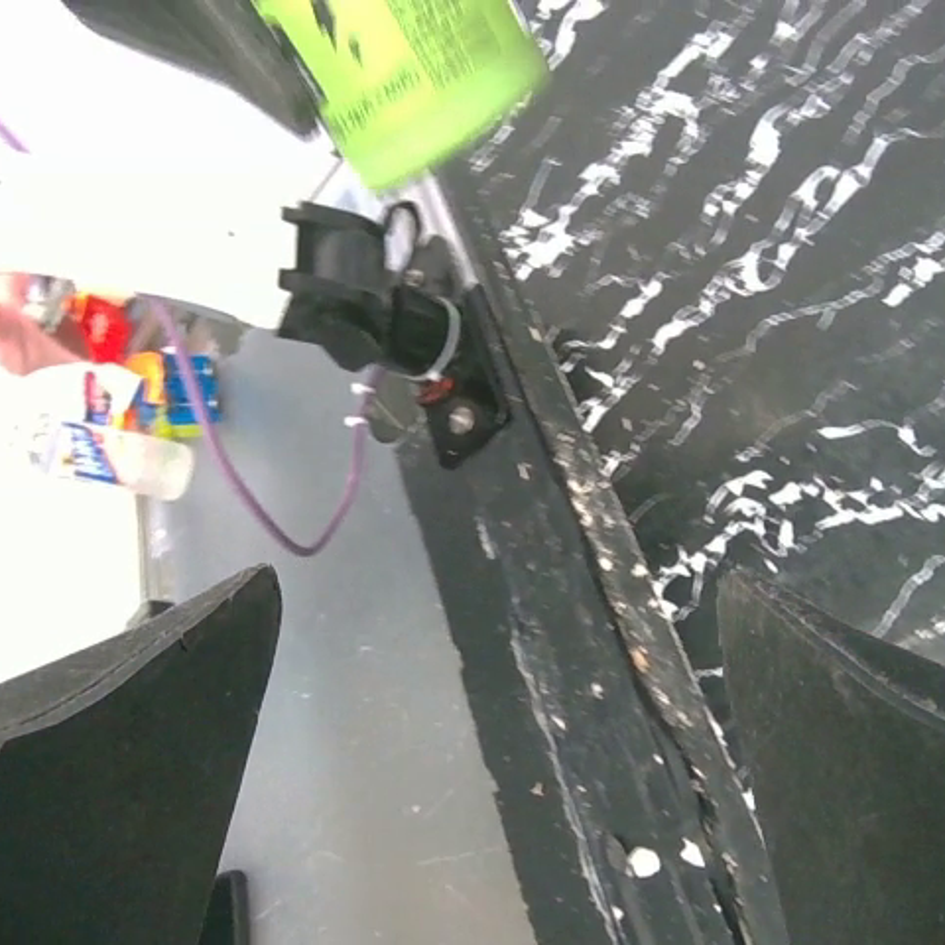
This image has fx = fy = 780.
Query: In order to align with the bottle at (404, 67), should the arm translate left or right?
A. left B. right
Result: A
